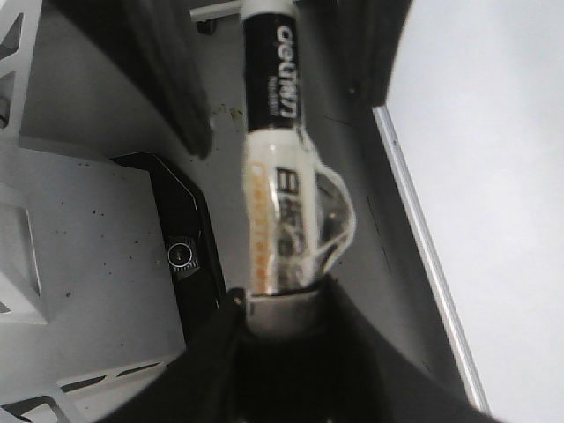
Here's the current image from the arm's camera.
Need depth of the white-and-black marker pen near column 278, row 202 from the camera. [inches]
4.2
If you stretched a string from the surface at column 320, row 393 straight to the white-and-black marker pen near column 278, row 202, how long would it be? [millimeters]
44
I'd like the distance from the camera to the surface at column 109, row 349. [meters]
0.607
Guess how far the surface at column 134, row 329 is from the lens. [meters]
0.677
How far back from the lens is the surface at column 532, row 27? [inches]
12.7
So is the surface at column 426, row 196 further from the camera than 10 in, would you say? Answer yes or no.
Yes
